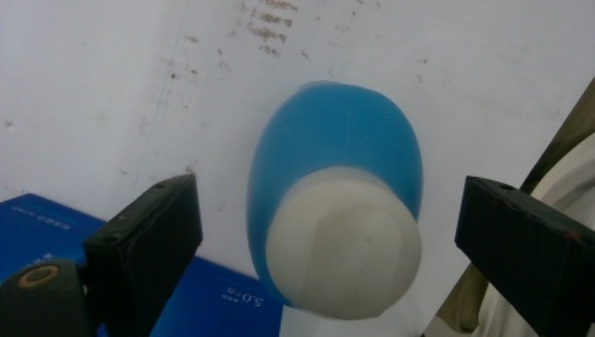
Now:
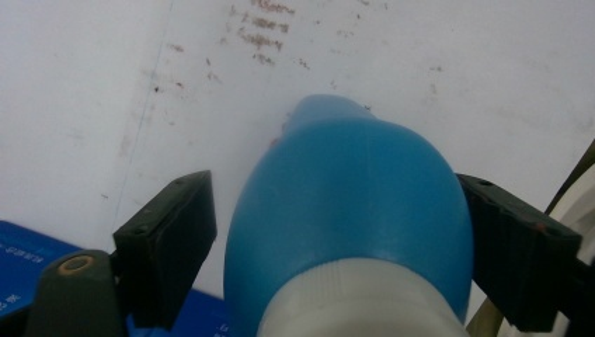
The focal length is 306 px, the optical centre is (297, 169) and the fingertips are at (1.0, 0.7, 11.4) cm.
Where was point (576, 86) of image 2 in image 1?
[545, 78]
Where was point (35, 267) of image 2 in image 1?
[63, 233]
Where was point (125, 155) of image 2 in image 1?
[144, 135]
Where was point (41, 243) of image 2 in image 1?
[67, 213]
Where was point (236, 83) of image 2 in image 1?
[244, 71]
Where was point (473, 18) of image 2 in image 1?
[455, 17]
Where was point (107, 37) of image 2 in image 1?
[130, 28]
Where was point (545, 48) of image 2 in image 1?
[517, 44]
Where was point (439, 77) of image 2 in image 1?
[425, 69]
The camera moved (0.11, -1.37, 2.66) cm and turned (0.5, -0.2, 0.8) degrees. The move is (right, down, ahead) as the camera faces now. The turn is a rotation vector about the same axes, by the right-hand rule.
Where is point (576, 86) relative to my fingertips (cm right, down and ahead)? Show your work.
In image 1: (545, 78)
Lens distortion: small
Without the rotation = (545, 78) rotated by (-0.5, 0.2, -0.8) degrees = (545, 77)
Disparity in x = 545 - 576 = -31 px
Pixels from centre = 545 - 297 = 248 px
Depth = (focal length · move right - pixels from centre · move ahead) / disparity = (306 · 0.11 - 248 · 2.66) / (-31) = (33.66 - 659.68) / (-31) = -626.02 / (-31) = 20.2 cm
Right of the camera ≈ 18.6 cm
Down from the camera ≈ -5.5 cm
From the fingertips = (right, down, depth) - fingertips = (18.6, -5.5, 20.2) - (1.0, 0.7, 11.4) = (17.6, -6.2, 8.8) cm
If I closed now, would that point be between the fingertips? no
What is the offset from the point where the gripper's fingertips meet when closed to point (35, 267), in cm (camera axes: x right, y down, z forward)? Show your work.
In image 1: (63, 233)
Lens distortion: small
Without the rotation = (63, 233) rotated by (-0.5, 0.2, -0.8) degrees = (65, 239)
Disparity in x = 65 - 35 = 30 px
Pixels from centre = 65 - 297 = -232 px
Depth = (focal length · move right - pixels from centre · move ahead) / disparity = (306 · 0.11 - (-232) · 2.66) / 30 = (33.66 - (-617.12)) / 30 = 650.78 / 30 = 21.7 cm
Right of the camera ≈ -18.8 cm
Down from the camera ≈ 7.0 cm
From the fingertips = (right, down, depth) - fingertips = (-18.8, 7.0, 21.7) - (1.0, 0.7, 11.4) = (-19.8, 6.3, 10.3) cm
If I closed now, would that point be between the fingertips? no
